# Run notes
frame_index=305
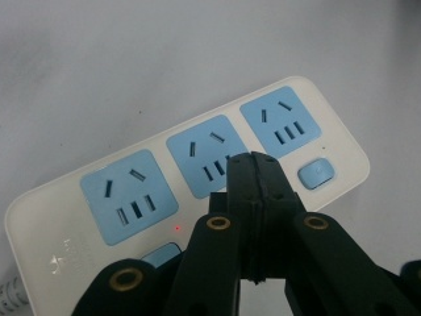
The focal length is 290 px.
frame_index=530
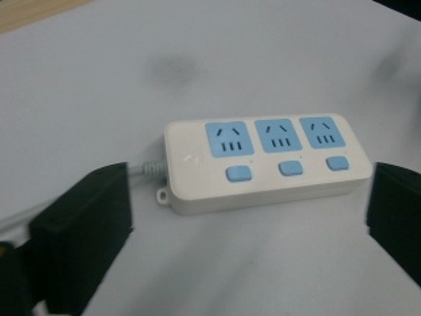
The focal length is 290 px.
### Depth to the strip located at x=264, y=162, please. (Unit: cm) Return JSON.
{"answer_cm": 22.1}

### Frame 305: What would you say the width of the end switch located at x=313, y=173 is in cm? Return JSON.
{"answer_cm": 1.2}

